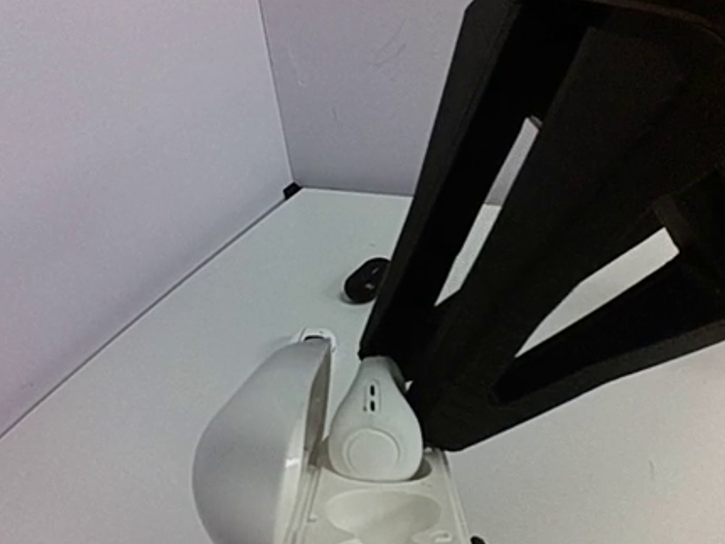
| the surface at column 63, row 149 depth estimate | 55.2 centimeters |
| estimated 3D distance, the surface at column 617, row 522 to the surface at column 125, row 426 | 41.5 centimeters |
| the surface at column 125, row 426 vs the surface at column 511, row 21 closest | the surface at column 511, row 21 |
| nearer of the surface at column 437, row 282 and the surface at column 108, row 213 | the surface at column 437, row 282 |
| range the surface at column 108, row 213 to the surface at column 63, row 149 | 9.9 centimeters |
| the surface at column 617, row 522 distance to camera | 33.0 centimeters |
